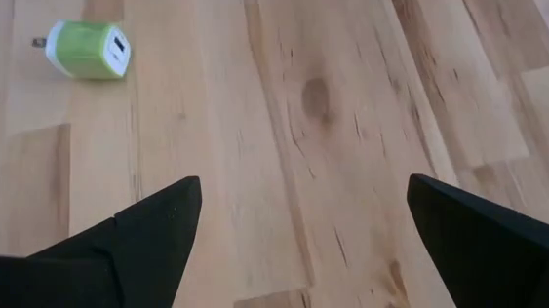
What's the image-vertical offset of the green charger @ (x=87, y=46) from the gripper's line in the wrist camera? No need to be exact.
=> up 4 centimetres
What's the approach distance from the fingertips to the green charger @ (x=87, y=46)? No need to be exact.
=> 9 centimetres
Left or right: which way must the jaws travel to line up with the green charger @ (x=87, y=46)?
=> left
